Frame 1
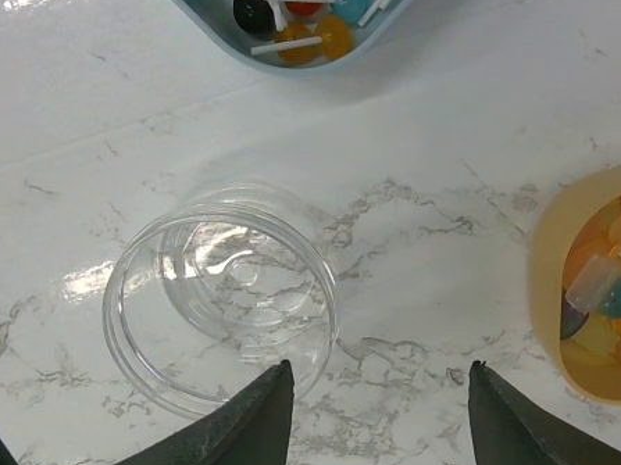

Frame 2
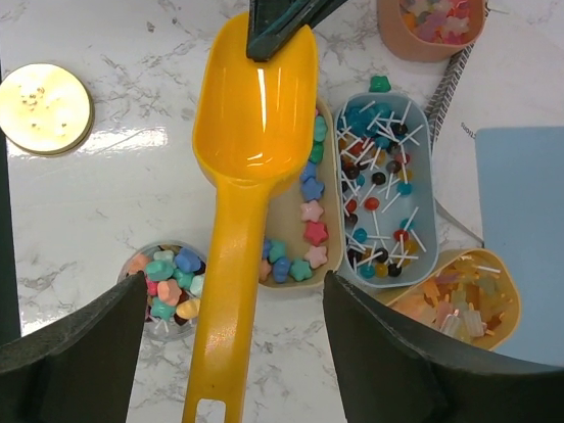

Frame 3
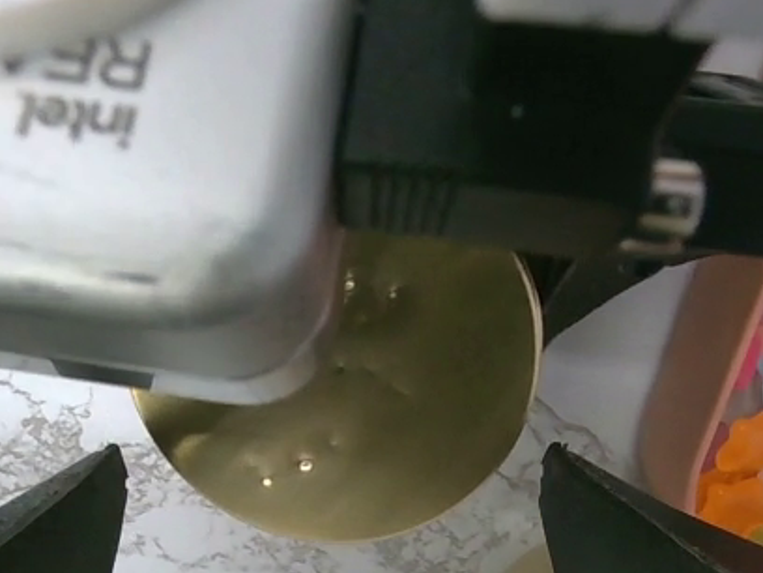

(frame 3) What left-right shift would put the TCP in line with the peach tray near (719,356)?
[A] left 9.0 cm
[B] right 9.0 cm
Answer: B
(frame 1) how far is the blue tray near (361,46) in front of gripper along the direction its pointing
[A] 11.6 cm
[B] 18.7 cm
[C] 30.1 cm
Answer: A
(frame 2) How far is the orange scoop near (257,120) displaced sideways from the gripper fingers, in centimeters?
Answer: right 1.3 cm
